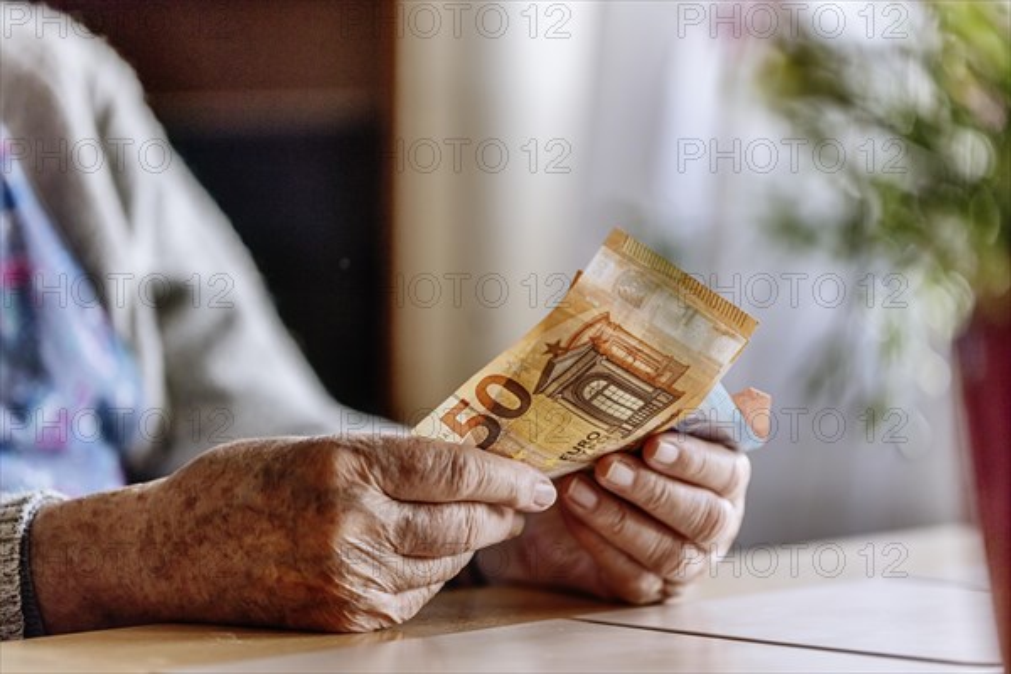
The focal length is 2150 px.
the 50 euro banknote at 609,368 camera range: 686 mm
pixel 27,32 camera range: 884 mm
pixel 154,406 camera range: 875 mm
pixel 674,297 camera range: 690 mm
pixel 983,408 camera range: 575 mm
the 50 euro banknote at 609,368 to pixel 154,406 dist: 259 mm
